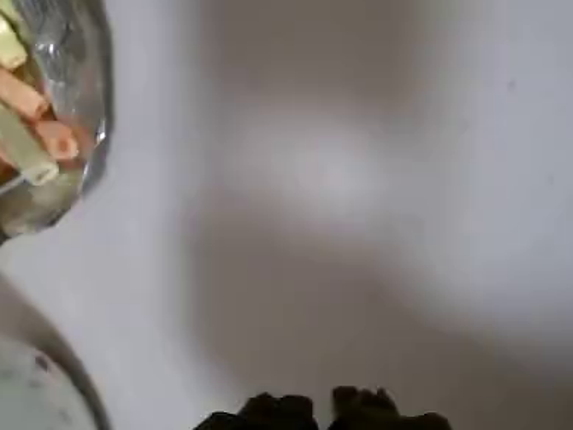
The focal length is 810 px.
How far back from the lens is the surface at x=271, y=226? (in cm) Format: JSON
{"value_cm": 17.0}
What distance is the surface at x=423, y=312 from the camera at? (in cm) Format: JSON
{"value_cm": 15.3}
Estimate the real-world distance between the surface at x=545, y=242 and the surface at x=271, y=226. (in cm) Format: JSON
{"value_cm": 6.1}
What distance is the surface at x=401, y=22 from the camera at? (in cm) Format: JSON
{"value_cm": 13.1}
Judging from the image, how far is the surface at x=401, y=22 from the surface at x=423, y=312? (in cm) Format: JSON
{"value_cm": 5.6}
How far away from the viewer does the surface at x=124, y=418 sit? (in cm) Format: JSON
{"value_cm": 25.1}
